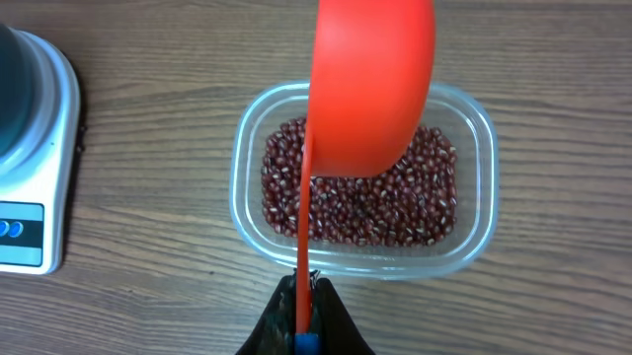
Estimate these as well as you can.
[INFO] depth to pixel [503, 233] (m): 0.24
[INFO] depth to pixel [473, 135] (m): 0.19
[INFO] depth to pixel [323, 297] (m): 0.08
[INFO] depth to pixel [191, 140] (m): 0.29
[INFO] depth to pixel [319, 299] (m): 0.08
[INFO] depth to pixel [82, 169] (m): 0.30
[INFO] depth at pixel [207, 232] (m): 0.28
[INFO] spatial distance pixel [473, 135] to pixel [503, 233] (m): 0.10
